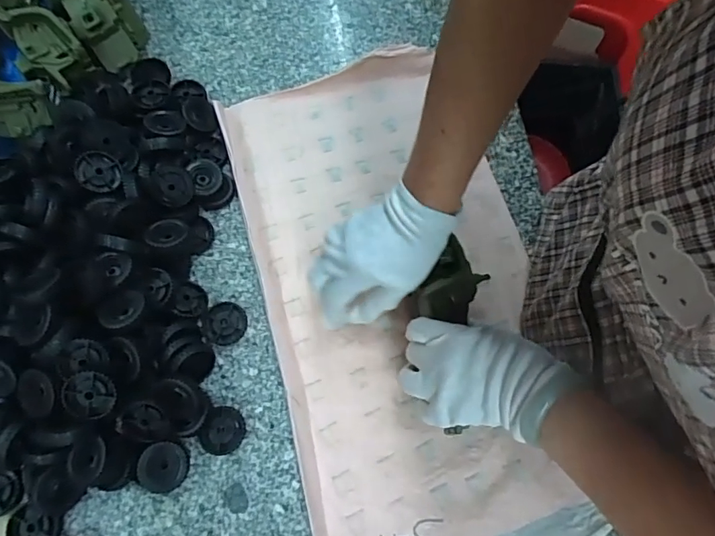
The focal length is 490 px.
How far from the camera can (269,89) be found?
605mm

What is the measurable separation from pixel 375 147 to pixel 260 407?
12.72 inches

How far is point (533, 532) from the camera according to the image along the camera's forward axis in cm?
45.4

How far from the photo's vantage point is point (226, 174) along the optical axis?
56.8cm

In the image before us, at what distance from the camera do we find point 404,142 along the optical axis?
1.916 ft

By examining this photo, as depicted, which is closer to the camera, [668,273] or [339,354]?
[668,273]

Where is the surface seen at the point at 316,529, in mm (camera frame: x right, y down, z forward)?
(-38, 241, 447)

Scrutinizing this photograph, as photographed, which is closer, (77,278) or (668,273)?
(668,273)

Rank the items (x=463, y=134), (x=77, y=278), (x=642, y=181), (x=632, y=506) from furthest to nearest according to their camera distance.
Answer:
(x=77, y=278) → (x=463, y=134) → (x=632, y=506) → (x=642, y=181)

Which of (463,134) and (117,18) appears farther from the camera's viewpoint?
(117,18)

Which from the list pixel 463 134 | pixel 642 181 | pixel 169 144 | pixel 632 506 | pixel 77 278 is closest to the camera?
pixel 642 181

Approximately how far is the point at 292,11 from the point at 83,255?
16.42 inches

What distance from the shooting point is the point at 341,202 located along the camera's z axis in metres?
0.556

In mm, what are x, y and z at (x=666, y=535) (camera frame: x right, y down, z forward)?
(177, 153, 278)

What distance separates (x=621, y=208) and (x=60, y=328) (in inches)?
17.30

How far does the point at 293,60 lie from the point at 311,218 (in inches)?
8.86

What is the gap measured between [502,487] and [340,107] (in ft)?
1.503

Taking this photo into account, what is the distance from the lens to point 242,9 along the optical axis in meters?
0.649

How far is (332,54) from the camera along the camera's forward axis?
63.0cm

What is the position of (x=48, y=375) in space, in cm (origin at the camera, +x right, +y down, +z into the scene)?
(-27.4, 9.5, 43.1)

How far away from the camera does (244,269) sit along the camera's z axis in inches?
20.86

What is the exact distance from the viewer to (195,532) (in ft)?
1.471

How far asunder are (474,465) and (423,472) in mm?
50
